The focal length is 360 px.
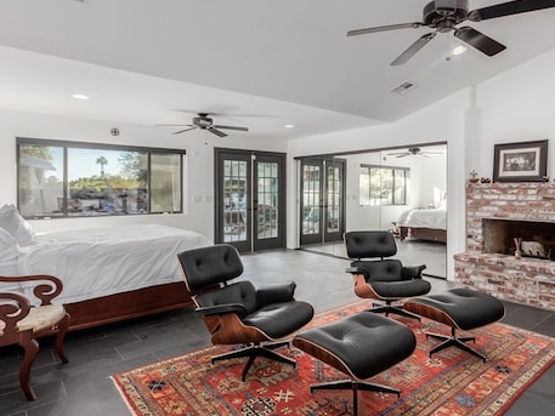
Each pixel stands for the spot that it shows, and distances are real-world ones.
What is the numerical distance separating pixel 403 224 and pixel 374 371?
7224mm

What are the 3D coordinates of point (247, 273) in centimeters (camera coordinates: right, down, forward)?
(-47, 106, 595)

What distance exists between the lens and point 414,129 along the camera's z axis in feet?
18.3

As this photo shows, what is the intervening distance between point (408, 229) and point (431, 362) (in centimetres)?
632

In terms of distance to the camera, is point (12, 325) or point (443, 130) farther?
point (443, 130)

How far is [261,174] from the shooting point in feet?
26.6

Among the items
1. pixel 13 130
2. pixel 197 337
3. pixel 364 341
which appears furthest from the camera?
pixel 13 130

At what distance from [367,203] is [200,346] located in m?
5.84

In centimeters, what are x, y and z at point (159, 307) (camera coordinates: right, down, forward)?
(-124, 106, 404)

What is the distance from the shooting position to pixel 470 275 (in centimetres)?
473

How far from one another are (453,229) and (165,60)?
14.4 feet

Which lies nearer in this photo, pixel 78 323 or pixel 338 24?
pixel 338 24

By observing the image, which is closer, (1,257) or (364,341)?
(364,341)

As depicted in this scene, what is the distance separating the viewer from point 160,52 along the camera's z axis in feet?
10.6

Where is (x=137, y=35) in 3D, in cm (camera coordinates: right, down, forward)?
(-112, -140, 296)

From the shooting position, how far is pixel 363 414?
7.22 feet

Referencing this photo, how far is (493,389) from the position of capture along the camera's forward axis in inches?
93.9

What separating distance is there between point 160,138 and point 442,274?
5439 mm

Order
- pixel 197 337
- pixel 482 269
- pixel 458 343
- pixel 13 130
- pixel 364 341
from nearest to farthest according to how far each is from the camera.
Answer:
pixel 364 341, pixel 458 343, pixel 197 337, pixel 482 269, pixel 13 130

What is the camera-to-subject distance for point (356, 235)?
4255 mm

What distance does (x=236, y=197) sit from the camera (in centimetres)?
782

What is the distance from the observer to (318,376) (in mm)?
2659

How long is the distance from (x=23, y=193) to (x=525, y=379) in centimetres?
658
